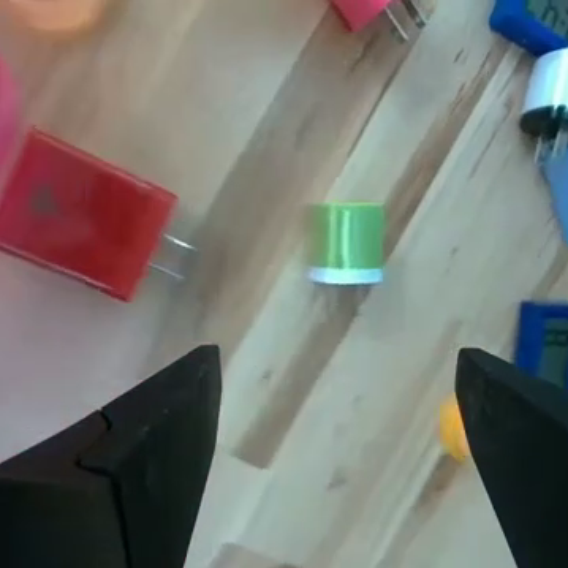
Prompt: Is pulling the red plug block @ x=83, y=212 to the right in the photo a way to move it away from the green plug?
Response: no

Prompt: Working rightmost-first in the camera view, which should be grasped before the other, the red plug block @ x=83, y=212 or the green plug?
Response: the green plug

